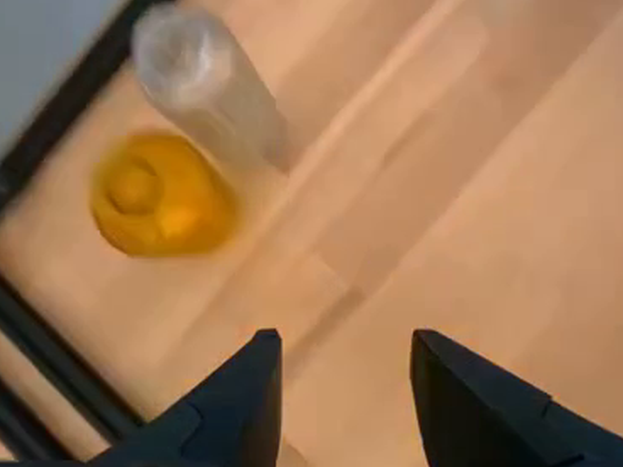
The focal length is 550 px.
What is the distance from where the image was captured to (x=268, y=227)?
0.372 metres

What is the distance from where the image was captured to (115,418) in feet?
1.155

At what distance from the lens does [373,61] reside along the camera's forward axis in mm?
374

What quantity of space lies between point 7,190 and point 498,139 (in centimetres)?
33.0

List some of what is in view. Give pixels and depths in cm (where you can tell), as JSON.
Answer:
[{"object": "clear vase", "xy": [209, 83]}, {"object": "amber vase", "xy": [163, 197], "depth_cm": 28.6}]

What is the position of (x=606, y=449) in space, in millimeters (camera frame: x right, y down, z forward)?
(33, 24, 61)

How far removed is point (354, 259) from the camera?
1.186 ft

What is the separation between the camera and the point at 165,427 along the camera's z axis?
0.064 m

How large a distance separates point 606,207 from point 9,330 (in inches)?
15.77

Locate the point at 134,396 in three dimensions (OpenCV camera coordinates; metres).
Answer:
(-0.123, 0.114, 0.372)

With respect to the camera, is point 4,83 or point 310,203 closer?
point 310,203

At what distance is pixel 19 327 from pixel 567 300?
0.364m

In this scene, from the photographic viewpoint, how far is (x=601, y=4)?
35.8 centimetres

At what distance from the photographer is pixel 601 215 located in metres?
0.344

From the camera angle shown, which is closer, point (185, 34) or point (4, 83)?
point (185, 34)

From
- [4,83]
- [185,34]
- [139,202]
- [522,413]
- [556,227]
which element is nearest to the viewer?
[522,413]

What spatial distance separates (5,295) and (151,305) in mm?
104

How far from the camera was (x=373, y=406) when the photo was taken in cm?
35.0
